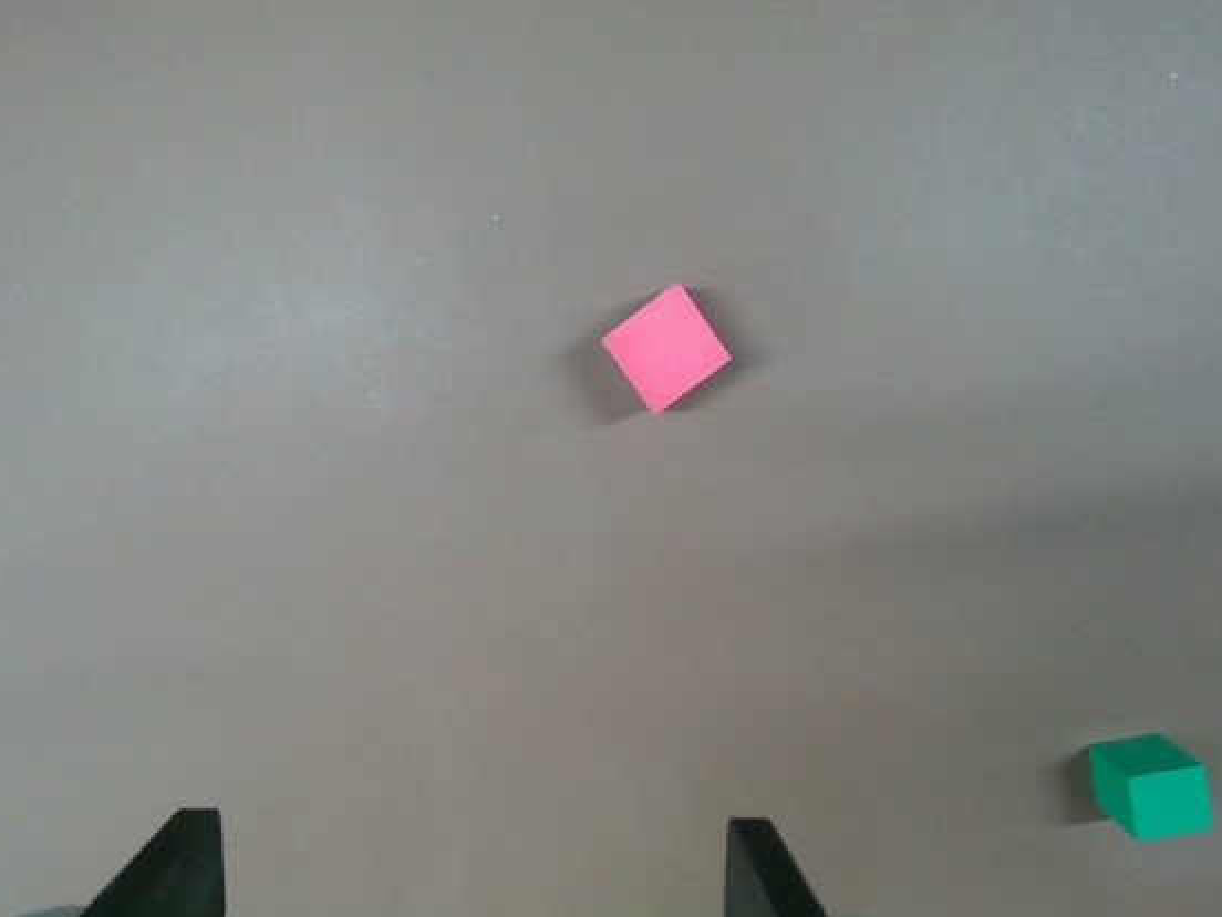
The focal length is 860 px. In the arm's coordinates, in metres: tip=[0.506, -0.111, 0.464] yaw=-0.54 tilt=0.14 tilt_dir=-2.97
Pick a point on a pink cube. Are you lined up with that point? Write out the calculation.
Pink cube: pixel (667, 348)
Spot straight below the gripper: (582, 512)
Gap right in the image ≈ 0.057 m
Gap up in the image ≈ 0.113 m
Image right, in the arm's axes = (cos(yaw), sin(yaw)) = (cos(-0.54), sin(-0.54)) = (0.858, -0.514)
Image up, in the arm's axes = (-sin(yaw), cos(yaw)) = (0.514, 0.858)
Move = gap right × image right + gap up × image up = 0.057 × (0.858, -0.514) + 0.113 × (0.514, 0.858) = (0.107, 0.068) m
New position = tip + move = (0.506, -0.111) + (0.107, 0.068) = (0.613, -0.043) m
Distance to move = √(0.107² + 0.068²) = 0.127 m
Lined up (within 0.02 m)? 0.127 ≥ 0.02, so no
